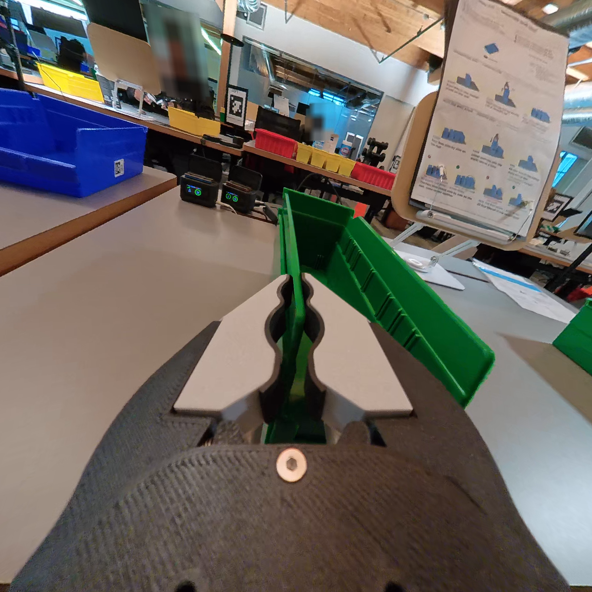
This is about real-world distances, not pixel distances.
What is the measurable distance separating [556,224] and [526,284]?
4492mm

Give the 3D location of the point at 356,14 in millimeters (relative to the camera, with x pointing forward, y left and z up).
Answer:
(4986, -1210, 5642)

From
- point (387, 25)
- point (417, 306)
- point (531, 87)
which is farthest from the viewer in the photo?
point (387, 25)

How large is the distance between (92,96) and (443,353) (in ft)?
7.63

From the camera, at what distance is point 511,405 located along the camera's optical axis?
0.30 meters

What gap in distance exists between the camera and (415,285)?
0.639ft

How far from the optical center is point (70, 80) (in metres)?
1.46

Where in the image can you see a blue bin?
(70,154)

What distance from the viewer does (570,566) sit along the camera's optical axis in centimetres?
17.7

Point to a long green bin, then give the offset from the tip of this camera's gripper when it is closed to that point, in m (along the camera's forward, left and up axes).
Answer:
[400, 307], offset (0.048, -0.085, -0.024)

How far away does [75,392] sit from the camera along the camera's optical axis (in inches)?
7.00

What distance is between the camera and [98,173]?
0.44 meters

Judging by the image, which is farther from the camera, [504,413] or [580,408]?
[580,408]

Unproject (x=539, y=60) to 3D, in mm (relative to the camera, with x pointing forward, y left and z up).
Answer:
(512, -501, 486)

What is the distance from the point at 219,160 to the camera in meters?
1.72

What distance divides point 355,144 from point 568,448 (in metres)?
3.58

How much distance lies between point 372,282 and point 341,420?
19.8 centimetres

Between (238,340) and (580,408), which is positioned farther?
(580,408)

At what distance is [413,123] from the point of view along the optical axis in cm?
46.7
